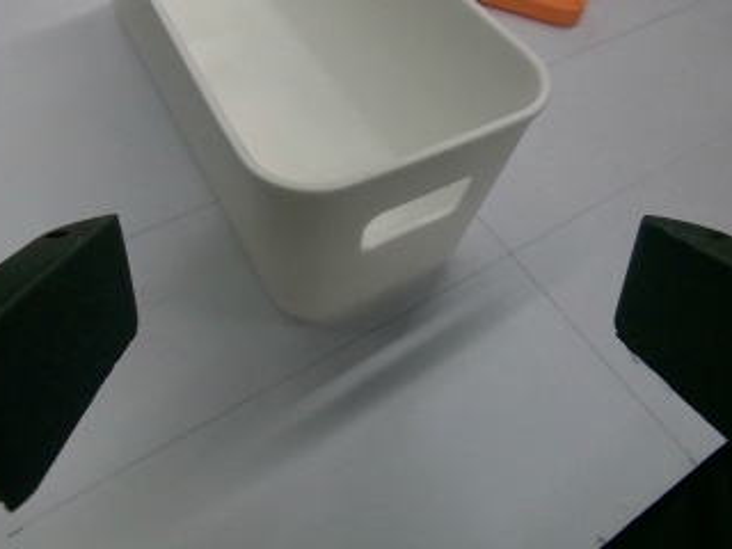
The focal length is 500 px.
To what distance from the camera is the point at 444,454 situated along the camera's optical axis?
18.3 cm

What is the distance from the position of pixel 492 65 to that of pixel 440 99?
35mm

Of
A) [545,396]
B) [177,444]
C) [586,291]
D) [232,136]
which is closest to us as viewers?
[232,136]

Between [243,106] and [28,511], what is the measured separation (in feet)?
0.667

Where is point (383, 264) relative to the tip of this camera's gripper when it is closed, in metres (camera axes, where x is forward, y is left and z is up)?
(0.075, -0.006, -0.001)

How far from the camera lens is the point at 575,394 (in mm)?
200

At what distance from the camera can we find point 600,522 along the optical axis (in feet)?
0.581

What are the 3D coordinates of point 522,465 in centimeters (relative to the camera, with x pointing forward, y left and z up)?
(18.4, -5.7, -7.0)

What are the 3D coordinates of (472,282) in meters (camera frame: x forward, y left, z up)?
(0.222, -0.047, -0.004)

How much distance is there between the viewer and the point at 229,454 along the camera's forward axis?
0.175 meters

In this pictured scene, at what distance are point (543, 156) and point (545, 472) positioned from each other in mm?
160

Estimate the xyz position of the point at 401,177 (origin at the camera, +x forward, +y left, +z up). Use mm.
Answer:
(132, -9, 26)

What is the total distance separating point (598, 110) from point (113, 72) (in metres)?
0.274

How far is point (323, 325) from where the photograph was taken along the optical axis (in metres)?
0.204

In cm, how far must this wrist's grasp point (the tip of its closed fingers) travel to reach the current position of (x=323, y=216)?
2.8

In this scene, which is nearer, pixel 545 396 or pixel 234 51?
pixel 545 396

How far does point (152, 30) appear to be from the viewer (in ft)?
0.588

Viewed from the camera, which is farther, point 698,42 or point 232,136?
point 698,42

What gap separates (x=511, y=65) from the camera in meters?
0.160

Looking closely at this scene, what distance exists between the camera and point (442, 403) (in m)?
0.193

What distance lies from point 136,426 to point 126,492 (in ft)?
0.074

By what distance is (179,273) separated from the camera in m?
0.210

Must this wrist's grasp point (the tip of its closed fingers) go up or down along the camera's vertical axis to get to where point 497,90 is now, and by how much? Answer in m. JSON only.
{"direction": "up", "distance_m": 0.058}

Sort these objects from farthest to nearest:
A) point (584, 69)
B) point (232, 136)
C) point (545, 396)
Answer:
point (584, 69) → point (545, 396) → point (232, 136)

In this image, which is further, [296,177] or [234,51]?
[234,51]

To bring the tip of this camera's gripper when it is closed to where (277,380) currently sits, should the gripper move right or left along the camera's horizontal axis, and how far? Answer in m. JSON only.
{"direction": "left", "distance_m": 0.034}

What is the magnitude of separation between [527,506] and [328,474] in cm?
7.1
